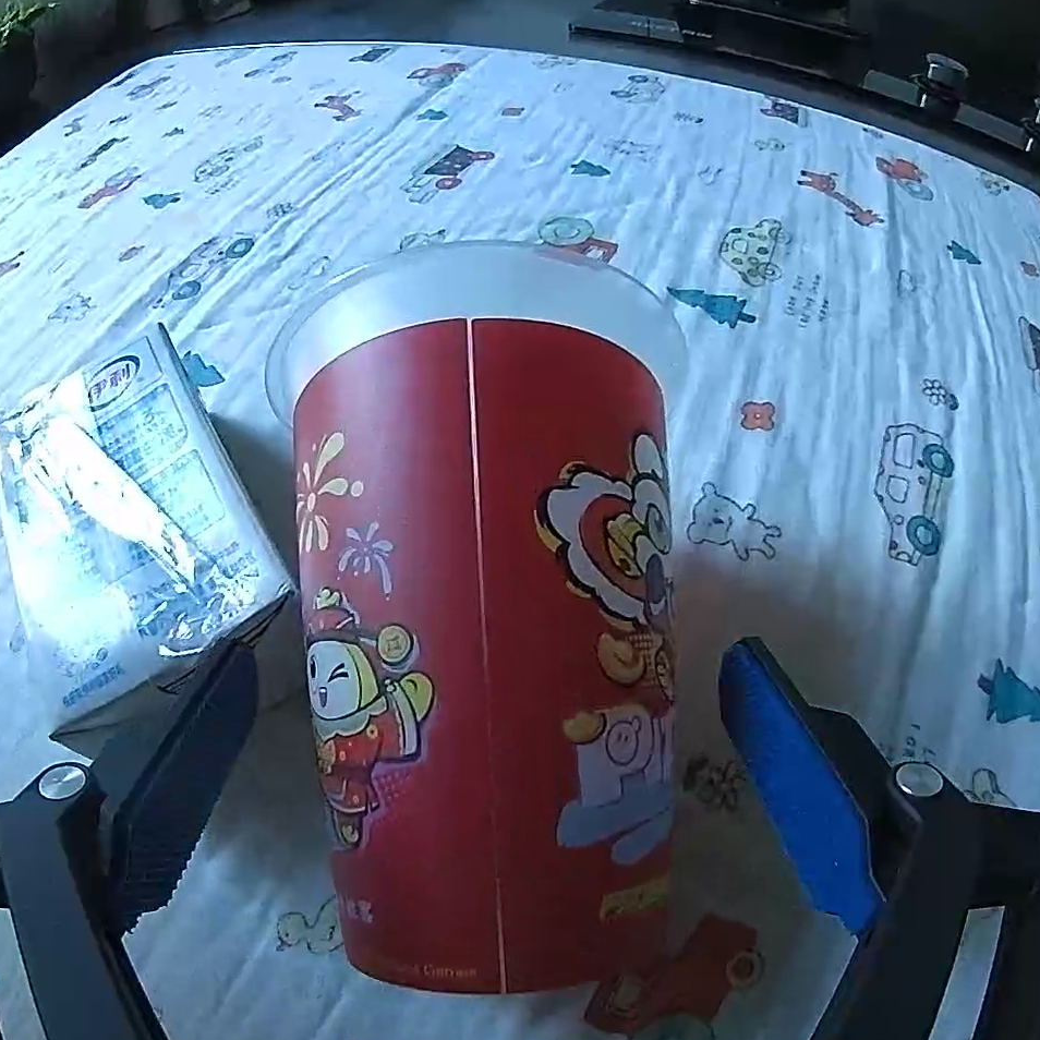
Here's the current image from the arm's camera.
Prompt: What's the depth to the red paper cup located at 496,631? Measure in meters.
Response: roughly 0.091 m

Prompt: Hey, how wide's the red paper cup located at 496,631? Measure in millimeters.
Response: roughly 61 mm

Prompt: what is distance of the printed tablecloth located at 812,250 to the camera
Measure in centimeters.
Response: roughly 24.5 cm

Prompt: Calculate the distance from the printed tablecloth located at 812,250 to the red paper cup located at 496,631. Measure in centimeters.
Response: roughly 23.4 cm

